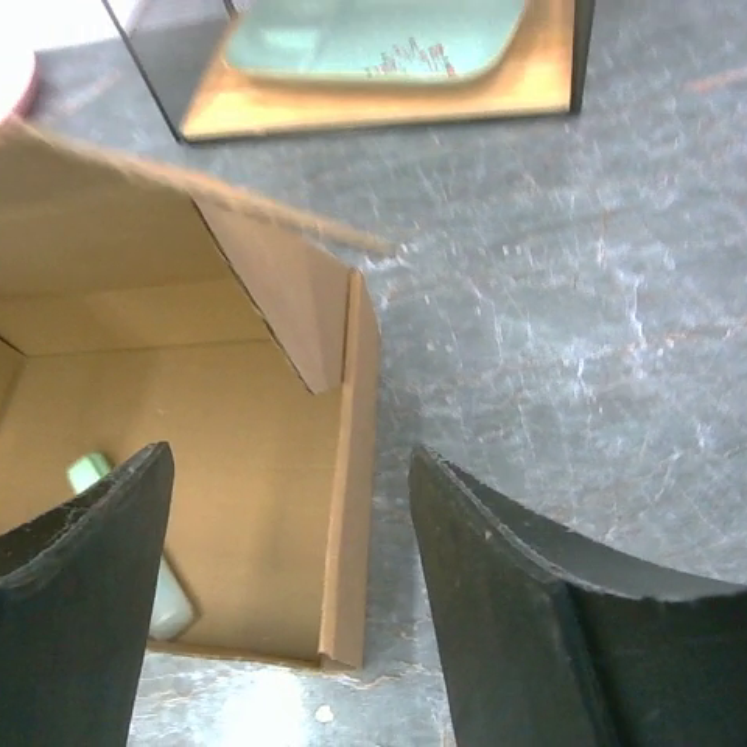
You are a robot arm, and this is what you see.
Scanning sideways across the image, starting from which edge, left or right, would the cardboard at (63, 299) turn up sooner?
left

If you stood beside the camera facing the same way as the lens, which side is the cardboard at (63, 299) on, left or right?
left

